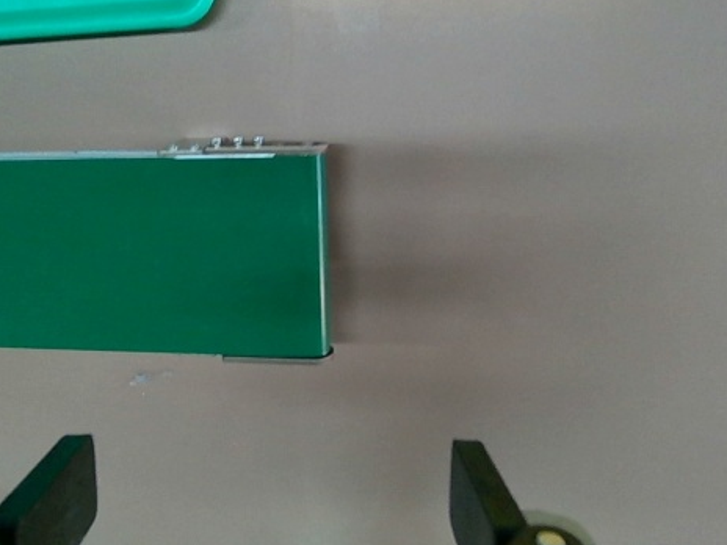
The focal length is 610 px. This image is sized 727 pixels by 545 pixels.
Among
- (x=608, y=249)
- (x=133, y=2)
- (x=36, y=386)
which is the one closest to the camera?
(x=133, y=2)

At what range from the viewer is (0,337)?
456mm

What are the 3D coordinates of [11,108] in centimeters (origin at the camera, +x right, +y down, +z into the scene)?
(-28.5, -13.2, 46.1)

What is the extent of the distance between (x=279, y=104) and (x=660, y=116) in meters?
0.276

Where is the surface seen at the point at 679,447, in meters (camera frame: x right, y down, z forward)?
(0.266, 0.147, 0.540)

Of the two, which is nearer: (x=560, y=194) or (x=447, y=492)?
(x=560, y=194)

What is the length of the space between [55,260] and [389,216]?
254 millimetres

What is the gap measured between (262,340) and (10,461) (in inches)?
13.52

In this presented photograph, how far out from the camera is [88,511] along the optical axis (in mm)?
147

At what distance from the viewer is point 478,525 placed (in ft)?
0.418

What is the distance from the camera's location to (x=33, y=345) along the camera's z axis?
17.96 inches

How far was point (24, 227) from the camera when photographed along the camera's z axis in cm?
42.2

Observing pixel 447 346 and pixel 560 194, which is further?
pixel 447 346

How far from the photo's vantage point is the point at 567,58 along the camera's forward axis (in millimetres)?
430

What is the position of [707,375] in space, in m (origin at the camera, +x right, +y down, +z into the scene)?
(0.277, 0.082, 0.514)

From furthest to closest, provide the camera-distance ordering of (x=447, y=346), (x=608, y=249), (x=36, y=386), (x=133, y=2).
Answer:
(x=36, y=386), (x=447, y=346), (x=608, y=249), (x=133, y=2)

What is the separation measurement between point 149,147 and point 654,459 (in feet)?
1.635

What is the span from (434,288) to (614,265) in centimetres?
13.9

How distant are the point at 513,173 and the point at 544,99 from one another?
5.7 cm

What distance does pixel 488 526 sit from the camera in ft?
0.397

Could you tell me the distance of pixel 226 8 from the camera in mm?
427

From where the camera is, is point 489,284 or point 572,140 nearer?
point 572,140

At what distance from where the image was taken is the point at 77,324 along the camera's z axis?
0.448m
